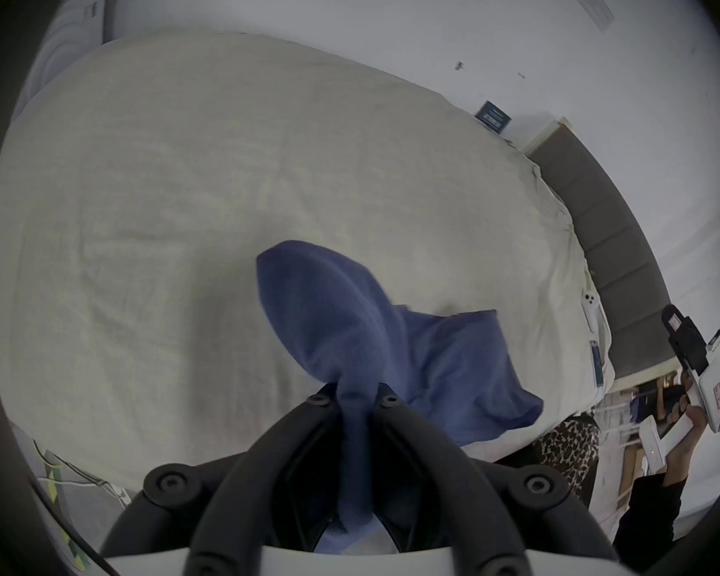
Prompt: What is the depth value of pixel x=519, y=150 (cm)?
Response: It's about 102.4 cm away.

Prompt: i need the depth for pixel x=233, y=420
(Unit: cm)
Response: Maybe 18.0 cm.

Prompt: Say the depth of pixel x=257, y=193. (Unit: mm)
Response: Pixel x=257, y=193 sits about 270 mm away.

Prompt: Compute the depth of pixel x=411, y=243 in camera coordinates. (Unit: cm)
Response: Estimated at 34.4 cm.

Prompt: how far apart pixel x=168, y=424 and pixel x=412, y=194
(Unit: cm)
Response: It comes to 44.5 cm.

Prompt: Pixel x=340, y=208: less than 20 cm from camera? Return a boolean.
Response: false

